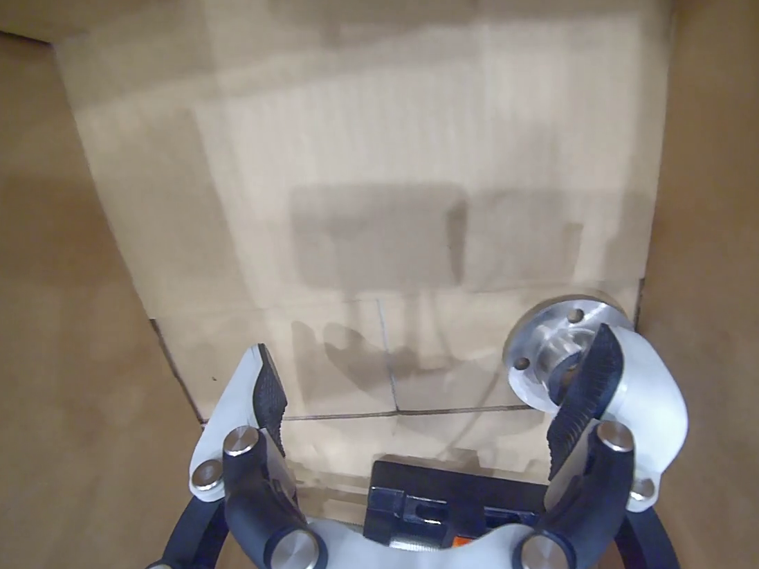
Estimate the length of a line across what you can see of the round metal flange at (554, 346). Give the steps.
True span: about 5.6 cm
Edge pixels: (515, 391), (597, 300)
Apparent span = sqrt((597 - 515)^2 + (391 - 300)^2) = 122 px
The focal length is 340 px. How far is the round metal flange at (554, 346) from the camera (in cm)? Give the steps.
Distance from the camera = focal length * true span / apparent span = 340 * 5.6 / 122 = 15.6 cm
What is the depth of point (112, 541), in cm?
12.8
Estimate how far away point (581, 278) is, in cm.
13.8
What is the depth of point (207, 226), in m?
0.14
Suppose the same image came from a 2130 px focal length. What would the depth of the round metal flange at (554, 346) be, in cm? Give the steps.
Distance from the camera = focal length * true span / apparent span = 2130 * 5.6 / 122 = 97.8 cm
